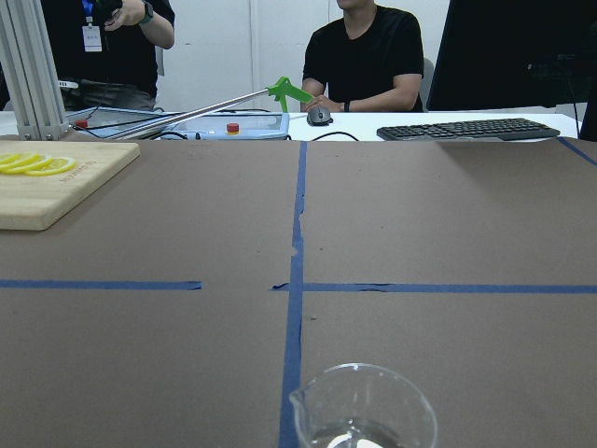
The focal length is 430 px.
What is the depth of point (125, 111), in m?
1.185
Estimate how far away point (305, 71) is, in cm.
173.0
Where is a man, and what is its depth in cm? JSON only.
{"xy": [366, 55], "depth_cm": 158.0}
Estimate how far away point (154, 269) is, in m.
0.350
